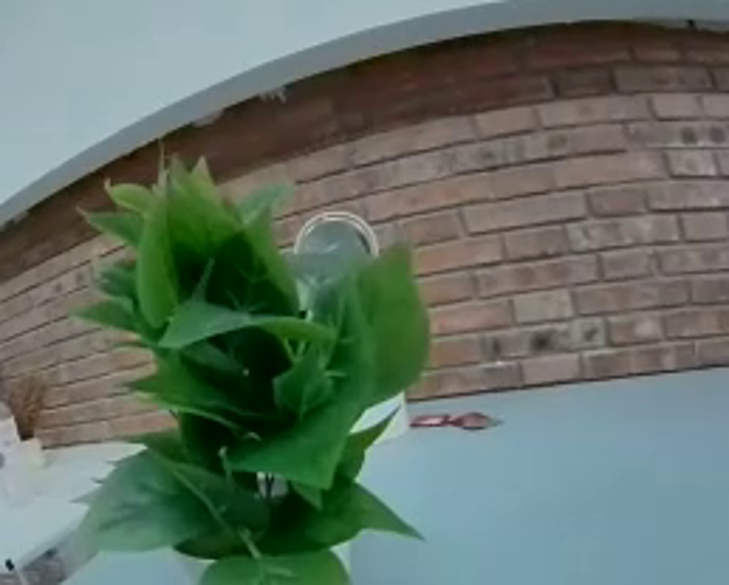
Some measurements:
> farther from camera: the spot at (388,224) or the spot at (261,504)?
the spot at (388,224)
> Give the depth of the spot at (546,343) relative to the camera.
0.827 metres
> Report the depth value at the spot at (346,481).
0.180 metres
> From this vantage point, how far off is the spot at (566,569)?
0.259 metres
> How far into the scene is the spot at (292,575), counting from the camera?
0.138 metres
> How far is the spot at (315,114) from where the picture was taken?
0.883 metres
